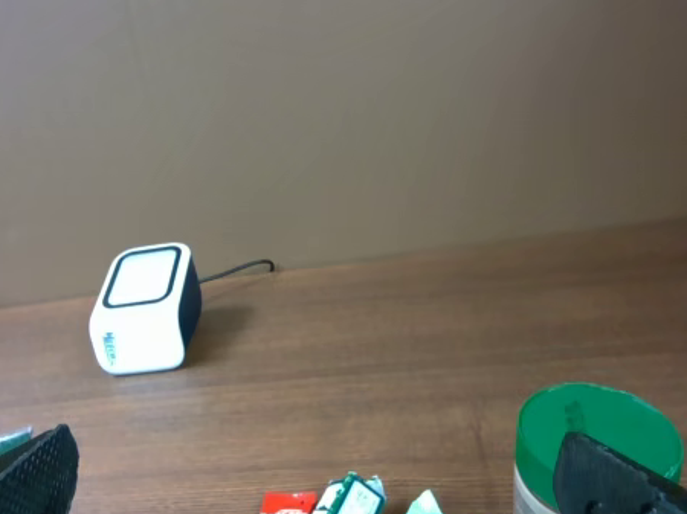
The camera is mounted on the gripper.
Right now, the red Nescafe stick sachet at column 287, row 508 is 21.6 cm from the gripper tips.
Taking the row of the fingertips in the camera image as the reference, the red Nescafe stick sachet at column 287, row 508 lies below it.
